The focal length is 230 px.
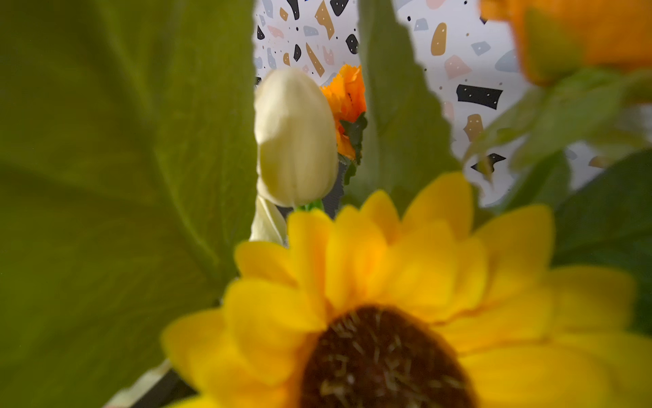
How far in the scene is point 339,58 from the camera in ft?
1.331

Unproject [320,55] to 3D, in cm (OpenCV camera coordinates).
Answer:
(-0.3, -25.6, 42.6)

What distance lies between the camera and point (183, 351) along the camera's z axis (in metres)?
0.061

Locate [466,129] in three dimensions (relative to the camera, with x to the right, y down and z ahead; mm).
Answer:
(220, -102, 345)

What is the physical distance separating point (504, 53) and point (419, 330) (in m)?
0.335

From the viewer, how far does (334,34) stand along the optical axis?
0.382m

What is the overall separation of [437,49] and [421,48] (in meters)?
0.022

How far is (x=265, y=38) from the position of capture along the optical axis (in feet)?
1.588

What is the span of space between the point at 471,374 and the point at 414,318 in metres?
0.018

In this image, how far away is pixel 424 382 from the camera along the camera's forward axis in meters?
0.060

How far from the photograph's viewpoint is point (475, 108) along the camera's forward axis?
318 millimetres

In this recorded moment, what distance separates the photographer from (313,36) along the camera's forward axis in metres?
0.408

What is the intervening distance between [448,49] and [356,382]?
36.4 centimetres

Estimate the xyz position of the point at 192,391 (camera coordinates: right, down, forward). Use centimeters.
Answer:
(-3.8, 5.2, 6.8)

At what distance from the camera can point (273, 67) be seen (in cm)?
52.1

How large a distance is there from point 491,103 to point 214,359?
0.387 meters

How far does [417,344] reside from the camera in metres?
0.063
